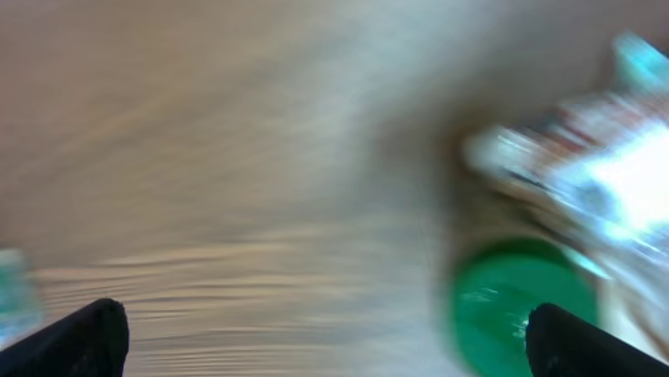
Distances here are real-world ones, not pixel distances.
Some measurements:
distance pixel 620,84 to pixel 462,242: 125 mm.
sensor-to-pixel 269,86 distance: 272 mm.
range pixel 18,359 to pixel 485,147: 236 mm.
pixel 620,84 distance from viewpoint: 223 mm.
